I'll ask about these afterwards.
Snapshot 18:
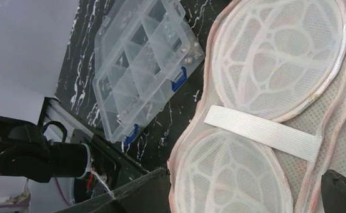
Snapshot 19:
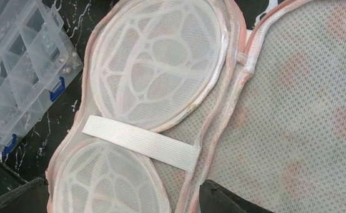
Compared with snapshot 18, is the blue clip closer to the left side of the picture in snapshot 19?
yes

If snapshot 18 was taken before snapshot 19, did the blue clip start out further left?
no

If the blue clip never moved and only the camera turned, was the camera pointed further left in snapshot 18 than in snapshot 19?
yes

